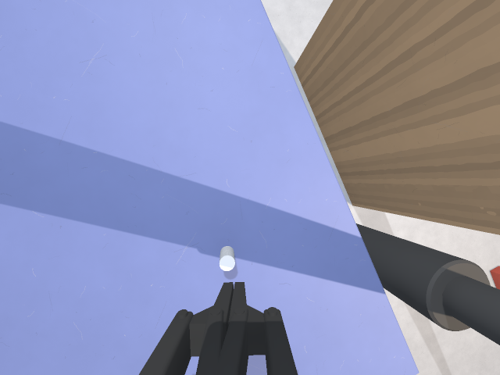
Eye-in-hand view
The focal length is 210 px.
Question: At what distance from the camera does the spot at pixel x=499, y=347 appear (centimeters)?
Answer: approx. 109.2 cm

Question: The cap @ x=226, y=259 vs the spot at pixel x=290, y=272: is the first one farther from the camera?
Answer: nope

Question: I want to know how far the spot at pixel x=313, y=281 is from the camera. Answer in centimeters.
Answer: approx. 25.9 cm

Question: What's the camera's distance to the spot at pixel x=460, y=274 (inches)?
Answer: approx. 10.2 in

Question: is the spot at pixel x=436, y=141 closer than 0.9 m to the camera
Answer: yep

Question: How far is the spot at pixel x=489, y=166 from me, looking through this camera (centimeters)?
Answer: approx. 41.5 cm

